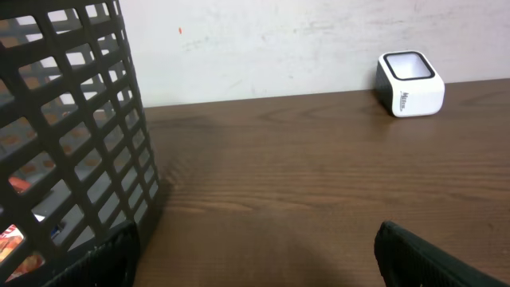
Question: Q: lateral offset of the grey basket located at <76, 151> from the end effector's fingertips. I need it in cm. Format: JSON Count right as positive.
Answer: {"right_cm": -12.5}

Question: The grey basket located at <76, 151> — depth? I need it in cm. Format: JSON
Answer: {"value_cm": 17.9}

